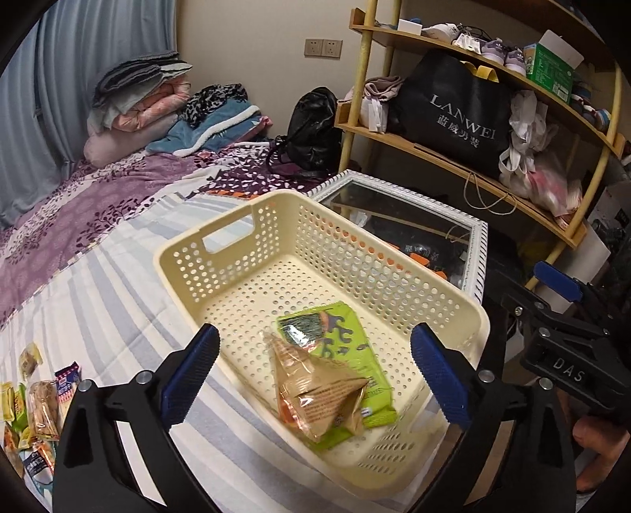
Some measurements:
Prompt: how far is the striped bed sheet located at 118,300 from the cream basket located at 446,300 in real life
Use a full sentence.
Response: Taking depth into account, the cream basket located at 446,300 and the striped bed sheet located at 118,300 are 0.430 m apart.

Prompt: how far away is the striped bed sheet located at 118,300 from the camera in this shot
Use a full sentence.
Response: From the lens, the striped bed sheet located at 118,300 is about 0.277 m away.

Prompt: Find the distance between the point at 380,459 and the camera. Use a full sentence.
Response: The camera sees the point at 380,459 at a depth of 0.138 m.

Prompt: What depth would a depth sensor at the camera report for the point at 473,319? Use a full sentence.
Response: From the lens, the point at 473,319 is about 0.186 m away.

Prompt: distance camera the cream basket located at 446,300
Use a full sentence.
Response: From where the picture was taken, the cream basket located at 446,300 is about 0.210 m away.

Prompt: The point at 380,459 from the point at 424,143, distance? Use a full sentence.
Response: The Euclidean distance from the point at 380,459 to the point at 424,143 measures 0.678 m.

